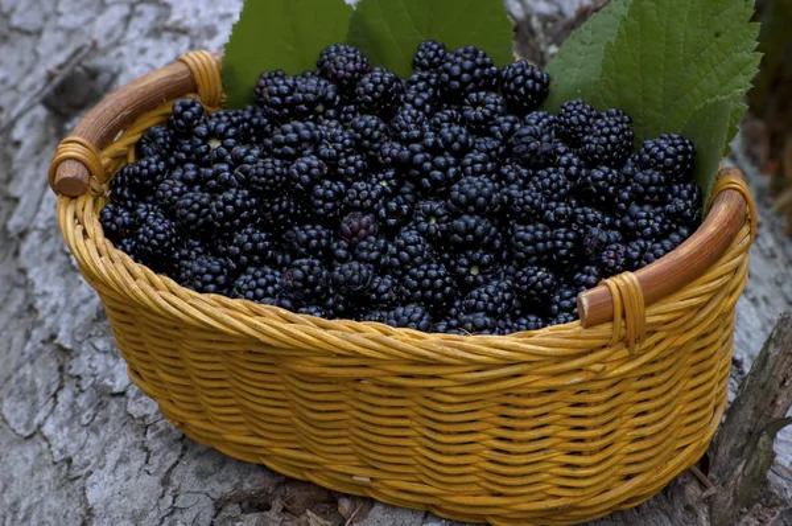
Is the ripe blackberry at x=467, y=73 out past 9 inches from the camera?
[1] No
[2] Yes
-> [2]
How far is it from the ripe blackberry at x=467, y=73 over to the pile of blackberry at x=401, y=194?
[1] 5.1 inches
[2] 10.3 inches
[3] 2.5 inches
[4] 20.8 inches
-> [3]
Camera-to-pile of blackberry at x=401, y=194 range?
[1] 4.5 inches
[2] 9.7 inches
[3] 44.8 inches
[4] 20.8 inches
-> [4]
Along the viewing direction, how far away is the basket handle at x=124, y=111?
[1] 35.4 inches
[2] 14.2 inches
[3] 22.4 inches
-> [3]
Check: the spot at x=231, y=227 nearer than 38 inches to camera?
[1] No
[2] Yes
-> [2]
